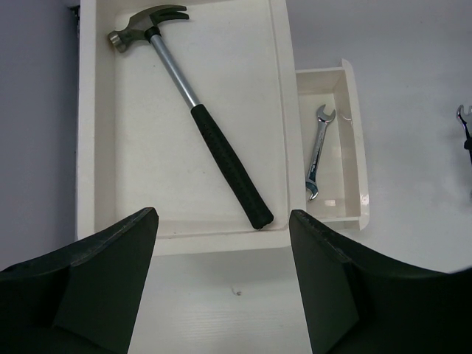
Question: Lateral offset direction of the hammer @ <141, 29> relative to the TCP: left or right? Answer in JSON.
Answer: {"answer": "left"}

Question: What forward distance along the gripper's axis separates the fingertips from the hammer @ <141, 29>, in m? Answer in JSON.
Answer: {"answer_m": 0.212}

